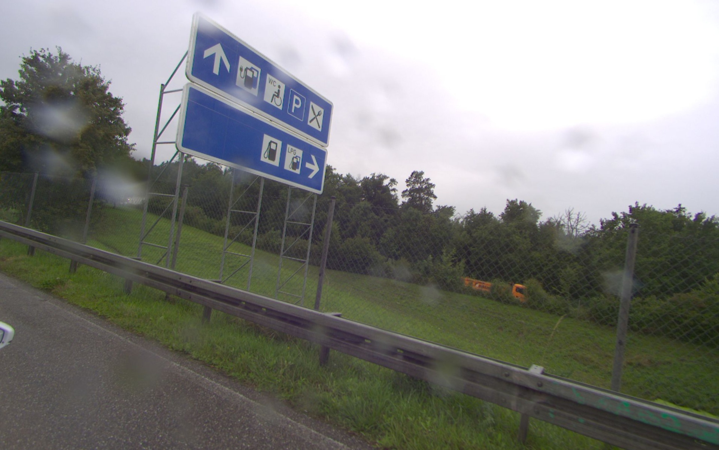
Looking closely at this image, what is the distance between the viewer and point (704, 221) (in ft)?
150

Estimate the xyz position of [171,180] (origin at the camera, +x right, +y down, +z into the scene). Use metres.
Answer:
(-3.55, -0.98, 6.92)

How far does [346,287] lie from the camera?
4343 centimetres

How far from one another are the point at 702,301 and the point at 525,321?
532 inches

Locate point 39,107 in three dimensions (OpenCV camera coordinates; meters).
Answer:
(-17.39, -6.66, 20.01)

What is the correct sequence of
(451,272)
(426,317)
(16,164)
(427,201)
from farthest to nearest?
1. (427,201)
2. (451,272)
3. (426,317)
4. (16,164)

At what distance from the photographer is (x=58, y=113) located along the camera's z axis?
1940 cm

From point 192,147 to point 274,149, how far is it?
2127 mm

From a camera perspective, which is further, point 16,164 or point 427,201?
point 427,201

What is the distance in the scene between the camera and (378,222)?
72536 mm

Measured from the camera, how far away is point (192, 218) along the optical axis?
74.8m

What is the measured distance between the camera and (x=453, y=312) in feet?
125

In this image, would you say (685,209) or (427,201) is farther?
(427,201)

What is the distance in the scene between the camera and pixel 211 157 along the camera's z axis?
24.2ft

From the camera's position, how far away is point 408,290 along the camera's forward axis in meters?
42.6

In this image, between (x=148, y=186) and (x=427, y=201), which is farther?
(x=427, y=201)

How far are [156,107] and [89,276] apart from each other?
130 inches

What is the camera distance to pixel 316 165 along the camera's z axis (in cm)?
1023

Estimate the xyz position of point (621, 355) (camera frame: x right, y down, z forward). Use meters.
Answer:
(21.14, 9.42, 30.04)

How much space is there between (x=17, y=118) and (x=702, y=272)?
63.4 m

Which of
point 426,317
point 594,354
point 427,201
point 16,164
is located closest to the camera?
point 16,164

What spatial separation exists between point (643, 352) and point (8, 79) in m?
47.3

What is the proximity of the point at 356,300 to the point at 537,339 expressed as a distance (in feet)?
55.8
